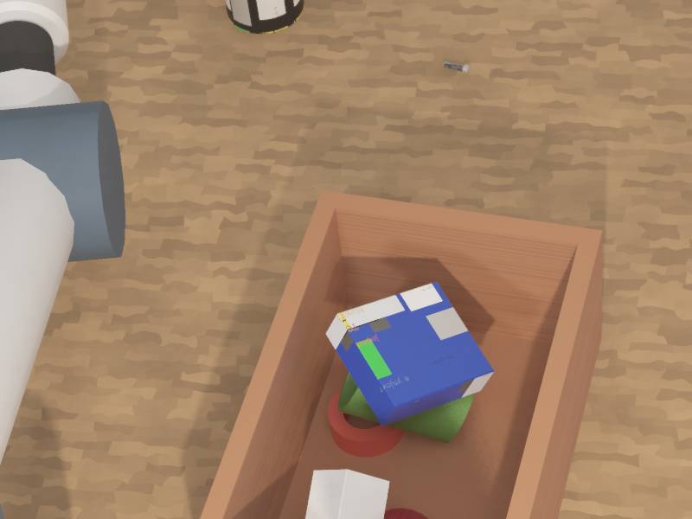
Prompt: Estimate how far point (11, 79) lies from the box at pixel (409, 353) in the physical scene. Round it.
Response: ~32 cm.

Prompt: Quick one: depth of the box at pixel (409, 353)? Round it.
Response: ~137 cm.

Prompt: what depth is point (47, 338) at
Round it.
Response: ~155 cm.

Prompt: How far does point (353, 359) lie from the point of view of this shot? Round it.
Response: ~137 cm.

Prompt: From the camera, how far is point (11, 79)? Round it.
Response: ~136 cm.

